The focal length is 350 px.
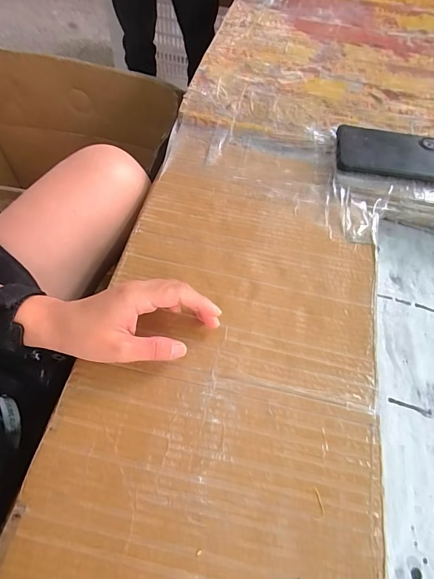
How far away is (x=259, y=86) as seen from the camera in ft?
1.753

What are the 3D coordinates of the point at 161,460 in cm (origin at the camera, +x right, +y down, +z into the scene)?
(-4.2, 13.0, 25.9)

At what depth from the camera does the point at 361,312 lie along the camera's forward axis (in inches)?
13.35

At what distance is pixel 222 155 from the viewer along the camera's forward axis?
0.458 meters

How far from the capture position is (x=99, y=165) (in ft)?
1.357

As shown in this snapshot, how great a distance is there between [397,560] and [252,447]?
14.1 centimetres

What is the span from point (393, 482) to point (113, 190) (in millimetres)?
412

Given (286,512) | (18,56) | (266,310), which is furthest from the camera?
(18,56)

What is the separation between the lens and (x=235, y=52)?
58.2 cm

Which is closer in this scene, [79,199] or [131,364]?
[131,364]

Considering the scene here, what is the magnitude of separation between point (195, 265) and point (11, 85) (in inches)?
41.42

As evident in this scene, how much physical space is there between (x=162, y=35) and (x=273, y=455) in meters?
1.865

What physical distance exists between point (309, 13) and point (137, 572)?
866mm

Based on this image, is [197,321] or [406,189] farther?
[406,189]

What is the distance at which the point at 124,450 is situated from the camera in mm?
262

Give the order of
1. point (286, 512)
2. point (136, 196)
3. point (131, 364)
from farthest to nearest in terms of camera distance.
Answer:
1. point (136, 196)
2. point (131, 364)
3. point (286, 512)

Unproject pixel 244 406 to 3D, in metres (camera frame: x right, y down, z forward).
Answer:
(0.022, 0.097, 0.284)

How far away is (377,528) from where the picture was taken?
0.795ft

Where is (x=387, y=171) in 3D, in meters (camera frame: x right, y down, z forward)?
(0.209, -0.143, 0.431)

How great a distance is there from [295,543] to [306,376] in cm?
12.3

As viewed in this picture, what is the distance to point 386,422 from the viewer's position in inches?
12.51

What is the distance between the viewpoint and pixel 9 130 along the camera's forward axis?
1.147 meters

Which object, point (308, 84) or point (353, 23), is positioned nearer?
point (308, 84)
